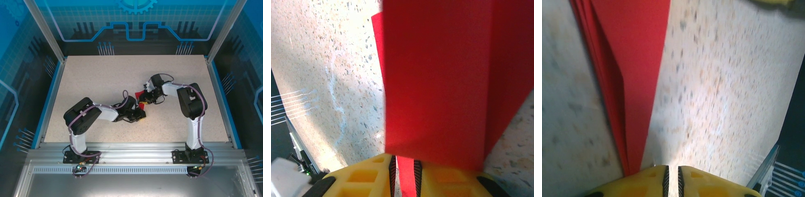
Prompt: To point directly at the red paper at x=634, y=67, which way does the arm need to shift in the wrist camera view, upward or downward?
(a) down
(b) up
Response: b

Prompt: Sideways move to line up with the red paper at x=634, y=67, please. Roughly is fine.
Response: 14 millimetres to the left

